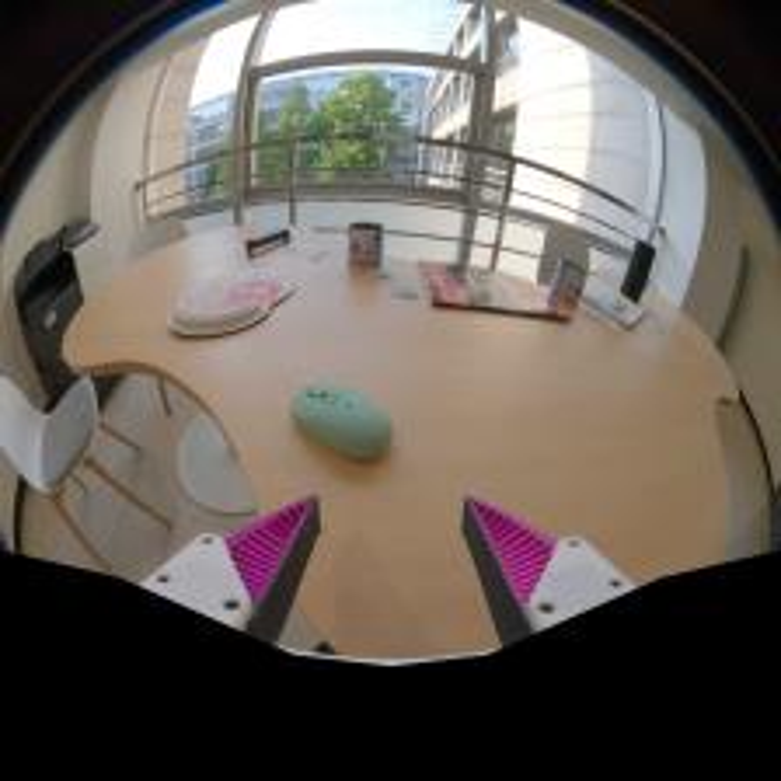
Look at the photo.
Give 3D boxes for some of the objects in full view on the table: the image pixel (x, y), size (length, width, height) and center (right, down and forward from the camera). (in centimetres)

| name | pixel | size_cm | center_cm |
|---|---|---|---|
| green computer mouse | [343, 420] | [9.3, 4.9, 2.9] | [-4.4, 2.9, 26.9] |

